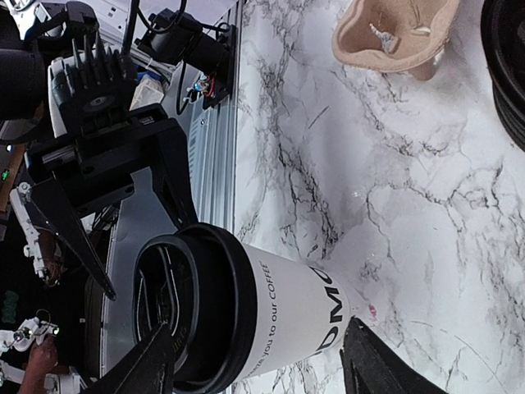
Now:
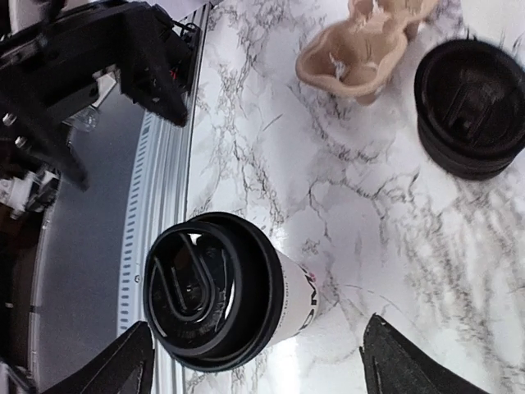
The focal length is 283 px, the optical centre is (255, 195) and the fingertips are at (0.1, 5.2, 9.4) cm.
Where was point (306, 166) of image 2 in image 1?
[361, 167]
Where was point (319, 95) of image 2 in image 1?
[368, 76]
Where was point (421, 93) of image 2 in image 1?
[493, 49]
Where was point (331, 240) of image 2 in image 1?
[395, 262]
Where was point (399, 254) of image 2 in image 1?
[481, 281]
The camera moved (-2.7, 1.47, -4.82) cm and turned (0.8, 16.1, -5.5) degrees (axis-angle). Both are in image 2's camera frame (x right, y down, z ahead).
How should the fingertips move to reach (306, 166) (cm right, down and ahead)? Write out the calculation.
In image 1: (361, 167)
Lens distortion: too large to triangulate
Estimated depth ≈ 27.0 cm
Right of the camera = (x − centre x) × depth / focal length = (306 − 255) × 27.0 / 283 = 4.9 cm
Down from the camera = (y − centre y) × depth / focal length = (166 − 195) × 27.0 / 283 = -2.8 cm
From the fingertips = (right, down, depth) − fingertips = (4.9, -2.8, 27.0) − (0.1, 5.2, 9.4) = (4.8, -8.0, 17.6) cm
Between the fingers? no
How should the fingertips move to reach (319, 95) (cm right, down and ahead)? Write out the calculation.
In image 1: (368, 76)
Lens distortion: too large to triangulate
Estimated depth ≈ 29.3 cm
Right of the camera ≈ 7.0 cm
Down from the camera ≈ -10.9 cm
From the fingertips = (right, down, depth) − fingertips = (7.0, -10.9, 29.3) − (0.1, 5.2, 9.4) = (6.9, -16.1, 19.9) cm
Between the fingers? no
